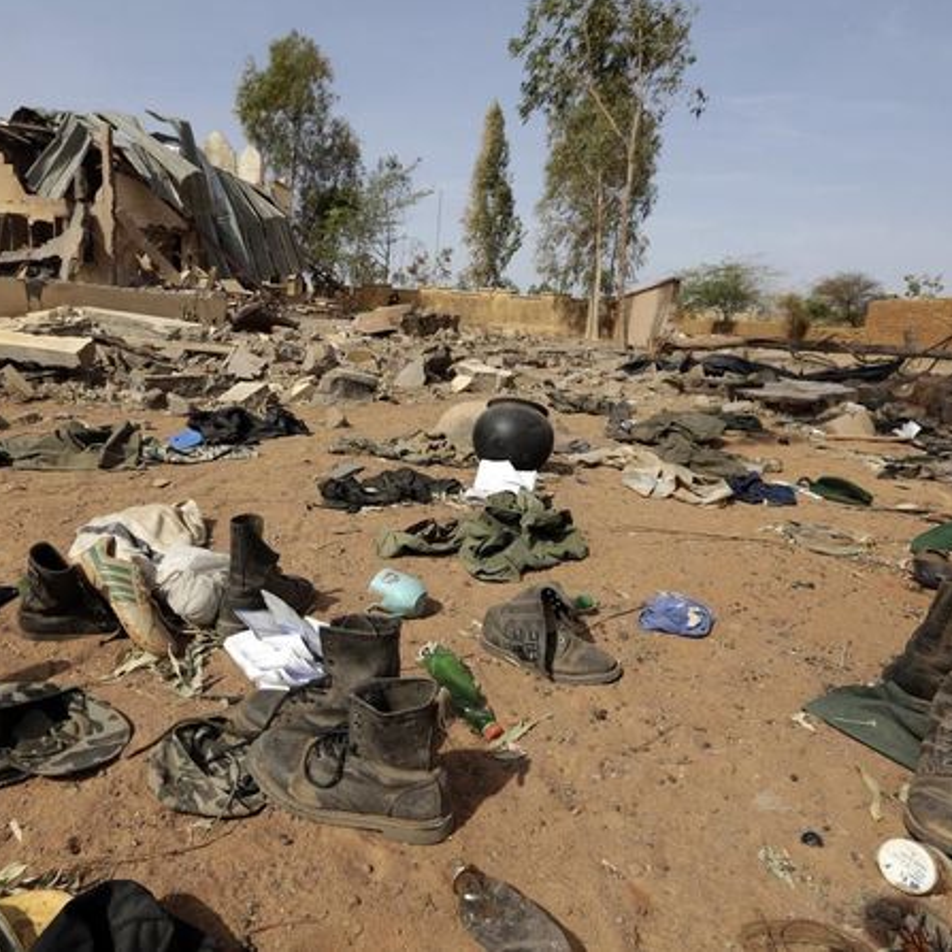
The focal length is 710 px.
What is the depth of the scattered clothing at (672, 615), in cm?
337.7
